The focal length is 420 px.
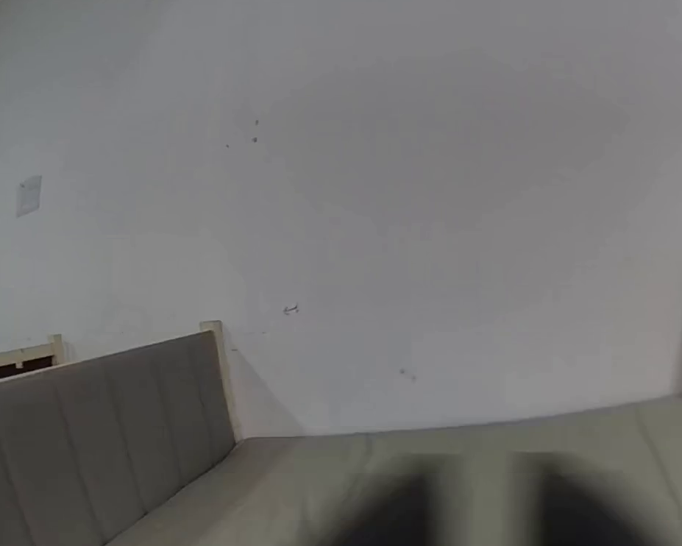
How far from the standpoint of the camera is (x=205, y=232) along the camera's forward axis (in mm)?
1377

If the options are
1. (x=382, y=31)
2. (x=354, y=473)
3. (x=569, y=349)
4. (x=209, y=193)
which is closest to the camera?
(x=354, y=473)

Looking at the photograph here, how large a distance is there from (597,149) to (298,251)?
3.121ft

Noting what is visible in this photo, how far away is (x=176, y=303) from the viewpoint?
1411 millimetres

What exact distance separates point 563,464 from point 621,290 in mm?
576

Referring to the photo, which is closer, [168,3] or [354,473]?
[354,473]

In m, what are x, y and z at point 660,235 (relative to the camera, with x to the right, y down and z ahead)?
(0.925, -0.124, 0.974)

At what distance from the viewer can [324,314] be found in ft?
4.130

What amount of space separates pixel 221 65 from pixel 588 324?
4.892 ft

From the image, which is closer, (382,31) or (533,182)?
(533,182)

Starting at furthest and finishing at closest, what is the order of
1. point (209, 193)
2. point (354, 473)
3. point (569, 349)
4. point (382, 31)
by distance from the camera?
point (209, 193) > point (382, 31) > point (569, 349) > point (354, 473)

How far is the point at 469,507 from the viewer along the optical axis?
0.678 meters

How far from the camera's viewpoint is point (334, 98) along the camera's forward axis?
125.9 cm

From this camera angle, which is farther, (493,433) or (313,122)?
(313,122)

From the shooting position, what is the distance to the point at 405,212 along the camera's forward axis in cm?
119.2

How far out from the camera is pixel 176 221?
141.3cm

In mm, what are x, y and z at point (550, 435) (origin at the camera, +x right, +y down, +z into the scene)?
(506, 419, 904)

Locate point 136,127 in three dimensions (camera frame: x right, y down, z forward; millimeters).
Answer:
(-821, -538, 1483)

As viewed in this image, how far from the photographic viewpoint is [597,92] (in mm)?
1030

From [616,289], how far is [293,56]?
4.165 feet

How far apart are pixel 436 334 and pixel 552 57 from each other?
932 millimetres

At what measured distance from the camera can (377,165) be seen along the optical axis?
1216mm

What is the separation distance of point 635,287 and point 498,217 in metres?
0.466
